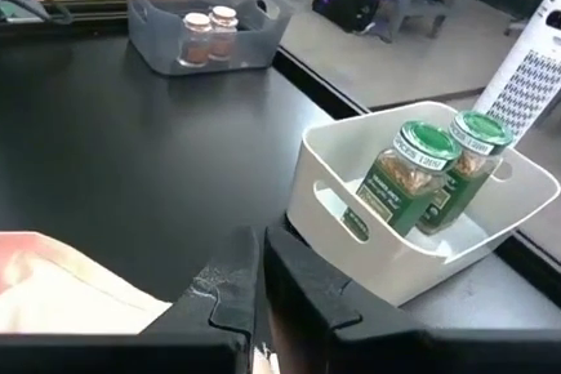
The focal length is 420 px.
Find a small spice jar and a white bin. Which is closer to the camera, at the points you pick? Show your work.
Small spice jar: pixel (196, 39), depth ≈ 50.7 cm
White bin: pixel (393, 263), depth ≈ 27.4 cm
Compare the depths: 27.4 < 50.7
Closer to the camera: white bin
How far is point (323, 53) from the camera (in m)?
2.79
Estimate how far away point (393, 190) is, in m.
0.32
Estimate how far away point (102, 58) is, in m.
0.53
